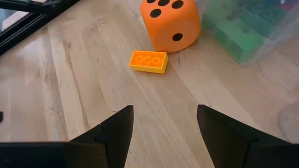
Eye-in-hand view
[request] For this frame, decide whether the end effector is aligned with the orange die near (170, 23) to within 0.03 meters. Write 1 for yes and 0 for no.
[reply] 0
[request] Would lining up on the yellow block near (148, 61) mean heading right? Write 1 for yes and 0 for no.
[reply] 0
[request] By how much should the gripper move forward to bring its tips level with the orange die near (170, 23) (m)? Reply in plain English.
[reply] Moving straight along its axis, the tool tip reaches the level of the orange die near (170, 23) after 0.140 meters.
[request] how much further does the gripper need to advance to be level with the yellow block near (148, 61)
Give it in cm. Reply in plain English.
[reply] Ignoring sideways offset, the yellow block near (148, 61) is ahead of the fingertips along the gripper's axis by 16.6 centimeters.
